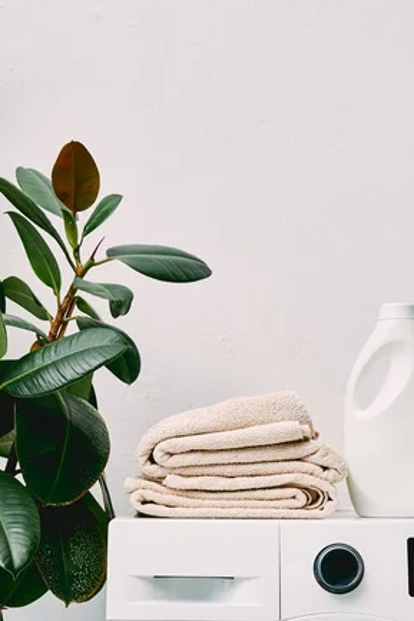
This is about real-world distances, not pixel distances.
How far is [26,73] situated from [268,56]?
0.43m

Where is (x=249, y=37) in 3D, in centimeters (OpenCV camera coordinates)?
(8, -48, 178)

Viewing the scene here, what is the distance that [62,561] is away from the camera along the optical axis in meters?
1.33

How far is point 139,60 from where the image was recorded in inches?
70.5

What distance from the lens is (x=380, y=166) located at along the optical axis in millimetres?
1761

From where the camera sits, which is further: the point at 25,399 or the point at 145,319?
the point at 145,319

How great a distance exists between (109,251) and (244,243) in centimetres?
42

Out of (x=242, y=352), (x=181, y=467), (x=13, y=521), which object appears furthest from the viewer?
(x=242, y=352)

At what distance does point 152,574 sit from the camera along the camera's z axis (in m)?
1.22

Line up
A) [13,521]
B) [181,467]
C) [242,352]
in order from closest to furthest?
1. [13,521]
2. [181,467]
3. [242,352]

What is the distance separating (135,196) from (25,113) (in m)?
0.25

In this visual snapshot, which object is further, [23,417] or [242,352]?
[242,352]

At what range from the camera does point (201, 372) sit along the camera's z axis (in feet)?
5.68

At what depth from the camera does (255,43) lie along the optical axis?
1.78 metres

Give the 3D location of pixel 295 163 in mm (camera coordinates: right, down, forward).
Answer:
(154, -254, 1764)

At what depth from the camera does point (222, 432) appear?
1.31 meters

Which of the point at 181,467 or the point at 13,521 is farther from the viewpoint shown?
the point at 181,467

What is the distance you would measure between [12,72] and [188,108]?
32 centimetres

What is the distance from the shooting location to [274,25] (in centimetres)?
179

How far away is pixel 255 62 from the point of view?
5.85ft

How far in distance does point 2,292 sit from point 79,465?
0.95ft

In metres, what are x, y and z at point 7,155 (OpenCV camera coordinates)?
(-0.35, -0.27, 1.79)

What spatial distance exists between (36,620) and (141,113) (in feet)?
2.90
